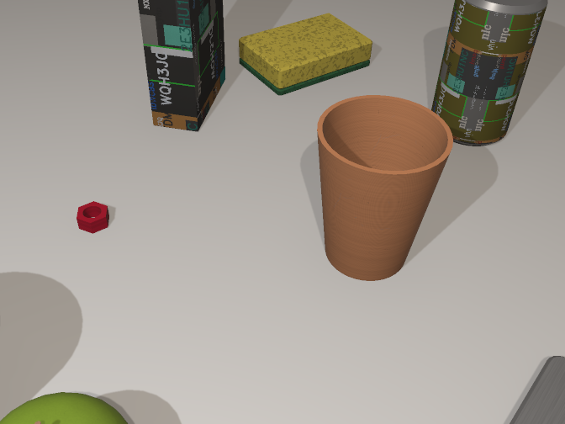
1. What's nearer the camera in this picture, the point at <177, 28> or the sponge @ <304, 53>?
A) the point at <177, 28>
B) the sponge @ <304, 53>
A)
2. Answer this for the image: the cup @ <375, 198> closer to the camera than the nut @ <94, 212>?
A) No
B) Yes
B)
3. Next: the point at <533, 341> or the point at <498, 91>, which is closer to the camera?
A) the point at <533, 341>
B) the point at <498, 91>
A)
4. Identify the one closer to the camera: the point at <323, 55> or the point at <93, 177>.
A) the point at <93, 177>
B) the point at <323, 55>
A)
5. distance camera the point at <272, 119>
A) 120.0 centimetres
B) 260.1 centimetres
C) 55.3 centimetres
C)
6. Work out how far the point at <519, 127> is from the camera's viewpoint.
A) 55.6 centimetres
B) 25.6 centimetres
A)
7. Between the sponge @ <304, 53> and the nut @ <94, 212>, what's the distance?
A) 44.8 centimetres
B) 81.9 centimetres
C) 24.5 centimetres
C)
